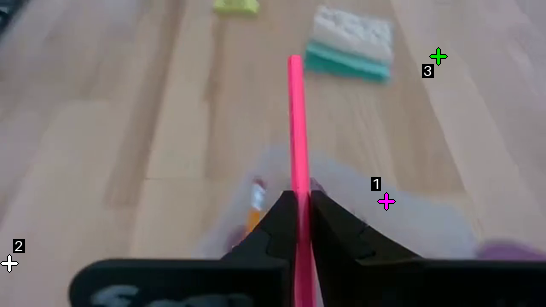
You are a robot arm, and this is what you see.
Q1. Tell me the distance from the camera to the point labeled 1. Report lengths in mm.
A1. That's 197 millimeters.

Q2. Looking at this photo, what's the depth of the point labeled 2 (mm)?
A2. The point labeled 2 sits about 179 millimeters away.

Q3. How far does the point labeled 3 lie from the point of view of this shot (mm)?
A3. Maybe 269 millimeters.

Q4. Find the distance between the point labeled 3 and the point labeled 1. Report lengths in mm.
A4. approx 170 millimeters

